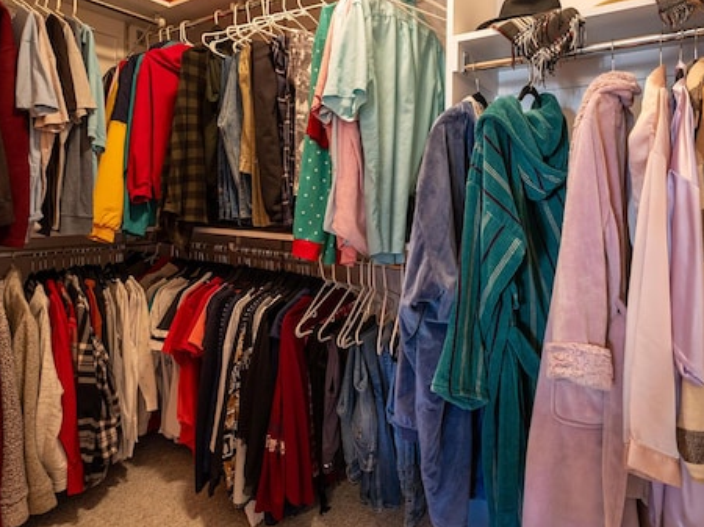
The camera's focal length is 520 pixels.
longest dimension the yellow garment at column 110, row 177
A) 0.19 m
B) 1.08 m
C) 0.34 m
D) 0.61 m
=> D
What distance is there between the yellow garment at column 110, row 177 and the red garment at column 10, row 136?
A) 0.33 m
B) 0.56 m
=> A
